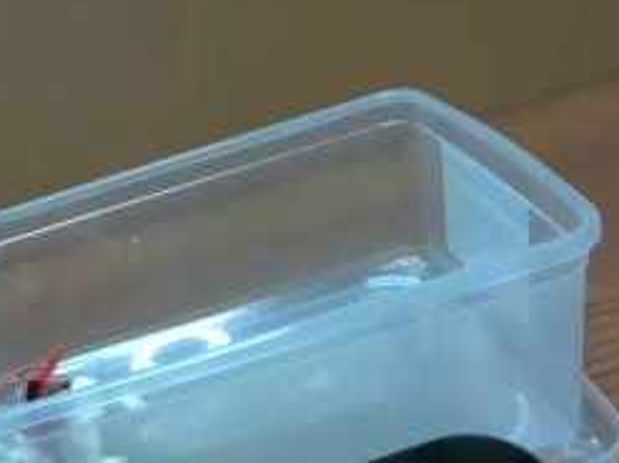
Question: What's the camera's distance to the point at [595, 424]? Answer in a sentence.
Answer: The estimated depth of the point at [595, 424] from the camera is 35.4 cm.

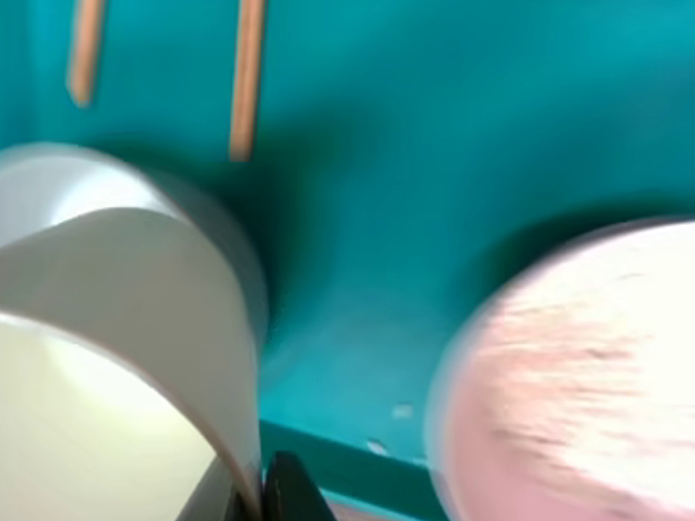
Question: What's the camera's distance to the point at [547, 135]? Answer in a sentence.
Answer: The estimated depth of the point at [547, 135] from the camera is 18.5 cm.

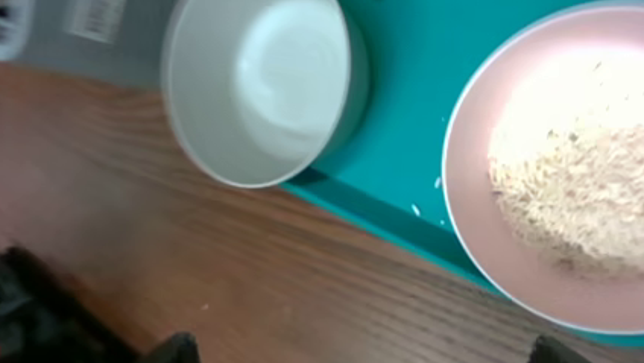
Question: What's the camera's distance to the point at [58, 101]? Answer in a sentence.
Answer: The estimated depth of the point at [58, 101] from the camera is 43.4 cm.

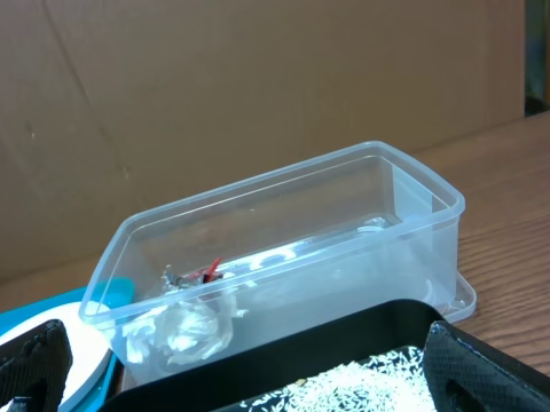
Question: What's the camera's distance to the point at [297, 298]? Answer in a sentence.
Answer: The estimated depth of the point at [297, 298] from the camera is 30.0 cm.

